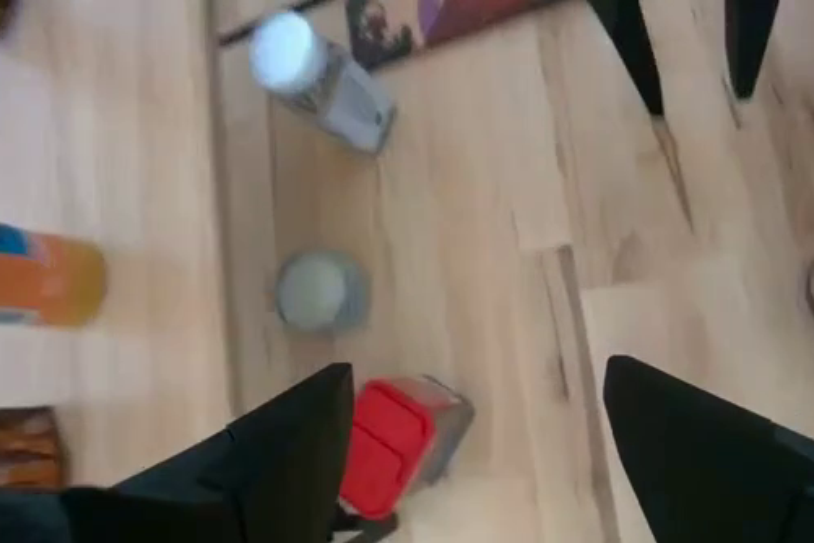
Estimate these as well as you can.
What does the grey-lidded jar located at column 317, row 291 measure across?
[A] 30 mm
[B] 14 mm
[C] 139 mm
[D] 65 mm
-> D
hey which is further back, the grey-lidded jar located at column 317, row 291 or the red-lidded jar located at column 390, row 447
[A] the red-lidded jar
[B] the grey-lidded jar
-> B
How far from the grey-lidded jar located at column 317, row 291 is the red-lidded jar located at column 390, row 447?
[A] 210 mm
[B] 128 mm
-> B
